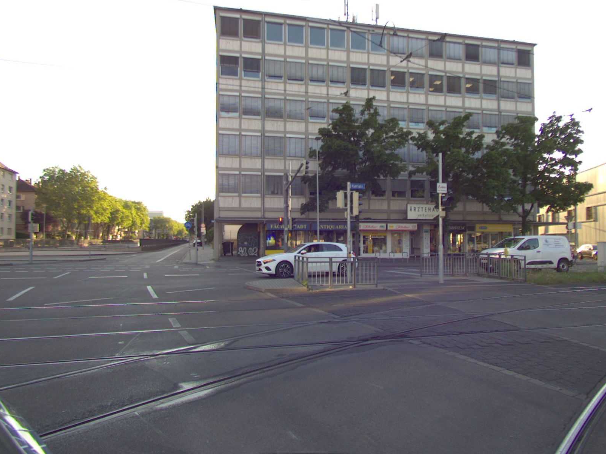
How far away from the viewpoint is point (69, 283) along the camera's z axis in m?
13.4

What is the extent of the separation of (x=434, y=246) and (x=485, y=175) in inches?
297

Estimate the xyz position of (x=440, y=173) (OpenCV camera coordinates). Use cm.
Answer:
(970, -366, 2648)

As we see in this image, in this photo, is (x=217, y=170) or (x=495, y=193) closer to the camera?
(x=495, y=193)

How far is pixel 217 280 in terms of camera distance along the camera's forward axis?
14826mm

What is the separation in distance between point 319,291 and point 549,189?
23.4 m

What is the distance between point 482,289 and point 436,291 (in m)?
1.72

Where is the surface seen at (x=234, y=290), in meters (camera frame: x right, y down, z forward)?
(-2.04, 1.86, 11.32)

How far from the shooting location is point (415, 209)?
30773 millimetres

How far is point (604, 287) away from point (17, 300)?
17679mm

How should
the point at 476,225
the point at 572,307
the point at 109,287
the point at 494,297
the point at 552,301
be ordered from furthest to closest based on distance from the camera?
the point at 476,225 > the point at 109,287 > the point at 494,297 > the point at 552,301 > the point at 572,307

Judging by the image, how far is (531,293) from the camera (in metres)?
11.1

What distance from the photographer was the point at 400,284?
513 inches

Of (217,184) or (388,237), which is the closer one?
(217,184)

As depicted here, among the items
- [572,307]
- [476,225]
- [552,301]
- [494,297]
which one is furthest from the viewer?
[476,225]

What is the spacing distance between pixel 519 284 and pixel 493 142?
2506cm

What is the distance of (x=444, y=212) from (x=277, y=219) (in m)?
12.8

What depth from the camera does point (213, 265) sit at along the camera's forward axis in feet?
84.5

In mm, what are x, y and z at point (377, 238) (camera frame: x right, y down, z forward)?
(6294, 940, 32027)

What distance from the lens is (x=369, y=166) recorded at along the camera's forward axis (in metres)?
32.1

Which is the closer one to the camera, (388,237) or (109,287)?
(109,287)

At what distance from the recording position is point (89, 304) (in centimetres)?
909

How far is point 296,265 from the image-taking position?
42.9 ft
